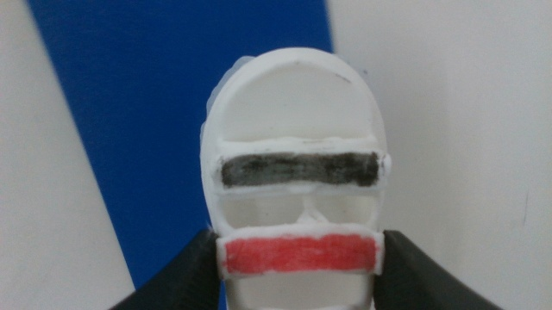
### How far from the camera would you say the point at (x=65, y=282) is in centimetres? Answer in JSON.
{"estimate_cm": 17.4}

### Which has the lower depth value, the shoe seen at (x=293, y=99) or the blue mat seen at (x=165, y=103)? Answer in JSON.
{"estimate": "shoe"}

### Is the distance from the camera to the point at (x=300, y=244) smaller than the distance from the camera to the point at (x=545, y=46)? Answer in JSON.
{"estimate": true}

### What's the camera's distance to the point at (x=50, y=231) in centimetres? Answer in JSON.
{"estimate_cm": 16.5}

